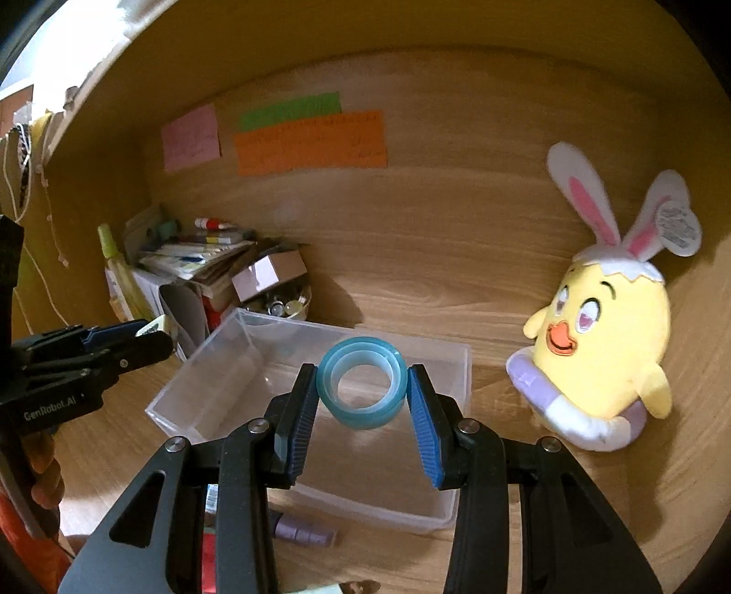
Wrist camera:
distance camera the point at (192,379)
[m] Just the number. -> 0.238
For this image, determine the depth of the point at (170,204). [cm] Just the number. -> 40.8
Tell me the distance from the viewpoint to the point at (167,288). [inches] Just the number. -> 11.0
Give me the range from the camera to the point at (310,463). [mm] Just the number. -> 229
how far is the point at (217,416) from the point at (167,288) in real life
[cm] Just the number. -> 16.1
